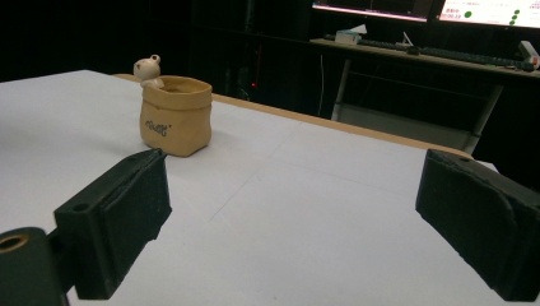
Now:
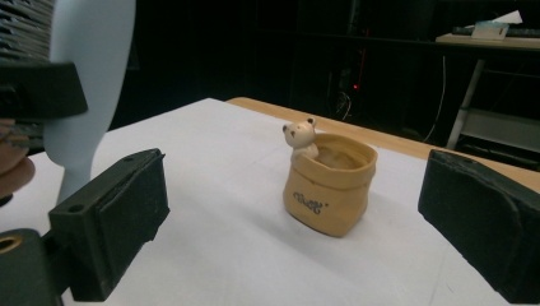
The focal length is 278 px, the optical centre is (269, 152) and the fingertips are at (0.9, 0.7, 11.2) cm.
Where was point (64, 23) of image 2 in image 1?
out of view
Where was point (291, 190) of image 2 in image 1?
[143, 121]
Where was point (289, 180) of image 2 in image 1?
[142, 112]
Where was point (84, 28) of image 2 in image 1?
out of view
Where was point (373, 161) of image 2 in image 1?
[208, 89]
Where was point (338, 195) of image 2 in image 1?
[178, 116]
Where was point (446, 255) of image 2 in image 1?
[265, 163]
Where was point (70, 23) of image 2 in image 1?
out of view
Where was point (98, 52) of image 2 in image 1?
out of view
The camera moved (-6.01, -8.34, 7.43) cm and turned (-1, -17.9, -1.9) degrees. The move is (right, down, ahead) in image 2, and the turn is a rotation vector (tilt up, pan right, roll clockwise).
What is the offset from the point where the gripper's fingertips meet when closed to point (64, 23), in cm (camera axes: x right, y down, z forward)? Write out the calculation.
Same point in image 1: out of view, so can't triangulate
Depth ≈ 11.4 cm
Right of the camera = (x - centre x) · depth / focal length = (64 - 269) · 11.4 / 278 = -8.4 cm
Down from the camera = (y - centre y) · depth / focal length = (23 - 152) · 11.4 / 278 = -5.3 cm
Offset = (right, down, depth) - fingertips = (-8.4, -5.3, 11.4) - (0.9, 0.7, 11.2) = (-9.3, -6.0, 0.2) cm
Would the fingertips close on that exact spot? no
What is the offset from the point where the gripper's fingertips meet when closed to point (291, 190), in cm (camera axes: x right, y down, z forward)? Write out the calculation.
Same point in image 1: (143, 121)
Lens distortion: small
Without the rotation = (143, 121) rotated by (1, 17.9, 1.9) degrees = (238, 116)
Parallax in y = 116 - 190 = -74 px
Pixels from centre = 116 - 152 = -36 px
Depth = (focal length · move down - pixels from centre · move ahead) / parallax = (278 · (-8.34) - (-36) · 7.43) / (-74) = (-2318.52 - (-267.48)) / (-74) = -2051.04 / (-74) = 27.7 cm
Right of the camera = (x - centre x) · depth / focal length = (291 - 269) · 27.7 / 278 = 2.2 cm
Down from the camera = (y - centre y) · depth / focal length = (190 - 152) · 27.7 / 278 = 3.8 cm
Offset = (right, down, depth) - fingertips = (2.2, 3.8, 27.7) - (0.9, 0.7, 11.2) = (1.3, 3.1, 16.5) cm
Would the fingertips close on that exact spot? no
